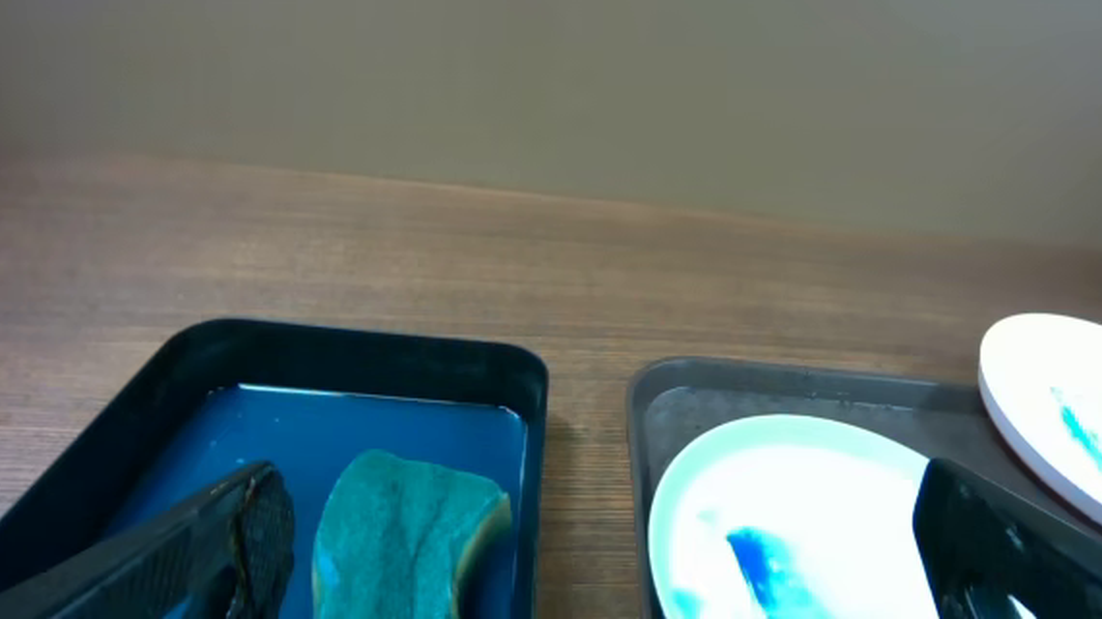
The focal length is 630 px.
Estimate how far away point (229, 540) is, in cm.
8.1
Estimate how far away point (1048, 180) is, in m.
0.648
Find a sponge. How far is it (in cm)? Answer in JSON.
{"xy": [412, 532], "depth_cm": 24.3}
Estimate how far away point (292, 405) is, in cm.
32.8
